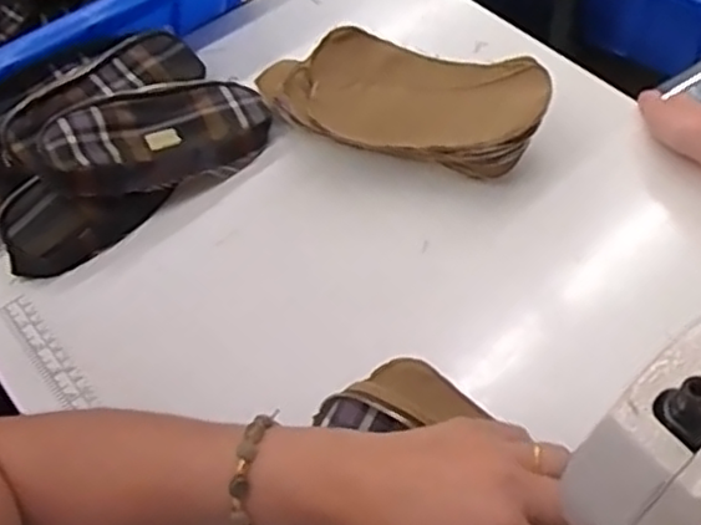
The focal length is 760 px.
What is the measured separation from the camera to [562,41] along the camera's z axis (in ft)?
4.377

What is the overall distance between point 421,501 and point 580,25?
1.128m

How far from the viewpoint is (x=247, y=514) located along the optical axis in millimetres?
397

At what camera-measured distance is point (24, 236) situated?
55.5 cm

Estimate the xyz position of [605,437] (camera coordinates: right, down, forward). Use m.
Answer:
(0.089, 0.061, 0.267)

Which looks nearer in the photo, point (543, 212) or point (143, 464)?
point (143, 464)

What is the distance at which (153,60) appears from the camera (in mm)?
648

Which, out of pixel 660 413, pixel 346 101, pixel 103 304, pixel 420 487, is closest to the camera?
pixel 660 413

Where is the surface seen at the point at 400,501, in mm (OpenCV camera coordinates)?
(25, 120, 383)

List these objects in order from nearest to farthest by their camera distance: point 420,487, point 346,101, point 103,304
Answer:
point 420,487, point 103,304, point 346,101

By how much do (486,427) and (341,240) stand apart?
0.678 feet

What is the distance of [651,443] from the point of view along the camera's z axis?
0.840 ft

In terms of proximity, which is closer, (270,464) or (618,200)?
(270,464)

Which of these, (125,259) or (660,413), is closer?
(660,413)

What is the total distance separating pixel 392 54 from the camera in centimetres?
62.9

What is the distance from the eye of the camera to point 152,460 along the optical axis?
0.416 meters

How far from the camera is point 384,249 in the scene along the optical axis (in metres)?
0.573

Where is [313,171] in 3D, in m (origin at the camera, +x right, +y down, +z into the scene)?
(-0.030, -0.072, 0.605)

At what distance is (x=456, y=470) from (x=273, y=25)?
0.497 metres

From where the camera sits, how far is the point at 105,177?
564mm

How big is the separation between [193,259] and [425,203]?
0.181m

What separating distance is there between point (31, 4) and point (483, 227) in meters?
0.481

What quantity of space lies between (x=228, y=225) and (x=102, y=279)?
10.0 centimetres
